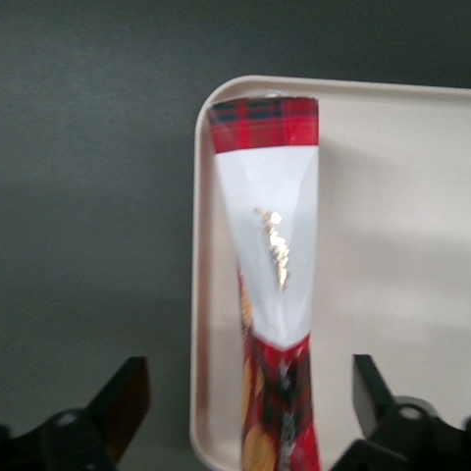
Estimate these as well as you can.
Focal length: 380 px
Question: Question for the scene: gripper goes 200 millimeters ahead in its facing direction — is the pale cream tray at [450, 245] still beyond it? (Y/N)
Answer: N

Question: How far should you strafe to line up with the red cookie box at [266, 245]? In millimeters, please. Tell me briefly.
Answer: Just about 9 millimeters right.

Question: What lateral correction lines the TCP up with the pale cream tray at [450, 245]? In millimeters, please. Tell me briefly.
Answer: I'd say 127 millimeters right.

